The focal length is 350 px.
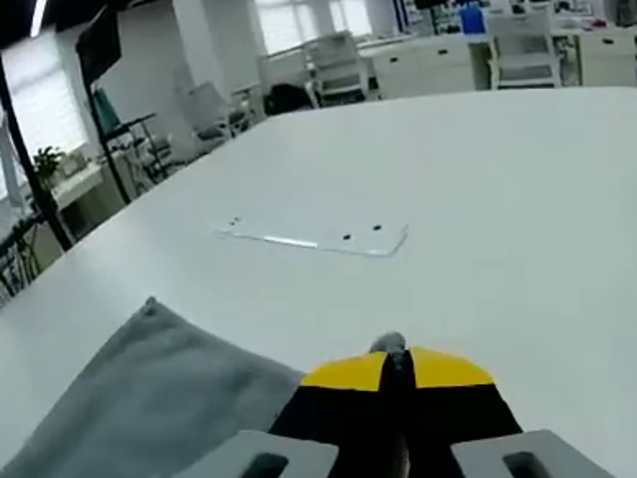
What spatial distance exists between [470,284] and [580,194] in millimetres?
172

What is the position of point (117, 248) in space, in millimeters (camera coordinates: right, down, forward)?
(-378, 29, 574)

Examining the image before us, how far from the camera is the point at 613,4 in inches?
60.99

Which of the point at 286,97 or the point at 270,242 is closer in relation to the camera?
the point at 270,242

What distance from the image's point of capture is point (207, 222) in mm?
529

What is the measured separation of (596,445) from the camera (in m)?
0.115

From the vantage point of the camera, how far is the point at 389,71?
2463mm

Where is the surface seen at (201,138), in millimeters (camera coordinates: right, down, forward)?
(-1161, -919, 3143)

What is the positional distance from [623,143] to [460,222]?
0.290 metres

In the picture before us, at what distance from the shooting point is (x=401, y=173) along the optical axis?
1.505 ft

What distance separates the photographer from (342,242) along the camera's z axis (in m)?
0.367

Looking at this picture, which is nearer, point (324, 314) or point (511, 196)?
point (324, 314)

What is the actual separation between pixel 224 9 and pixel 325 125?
421.3cm

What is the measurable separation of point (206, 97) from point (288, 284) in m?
3.515

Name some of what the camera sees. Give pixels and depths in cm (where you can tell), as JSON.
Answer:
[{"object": "flat clear plate", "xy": [320, 237]}, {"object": "grey towel", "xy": [140, 427], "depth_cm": 23.0}, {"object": "table", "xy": [534, 224], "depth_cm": 28.0}]

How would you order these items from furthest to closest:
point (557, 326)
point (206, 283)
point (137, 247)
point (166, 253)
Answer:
point (137, 247), point (166, 253), point (206, 283), point (557, 326)

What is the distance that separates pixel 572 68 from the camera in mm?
1708

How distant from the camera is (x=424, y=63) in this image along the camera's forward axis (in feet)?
7.402
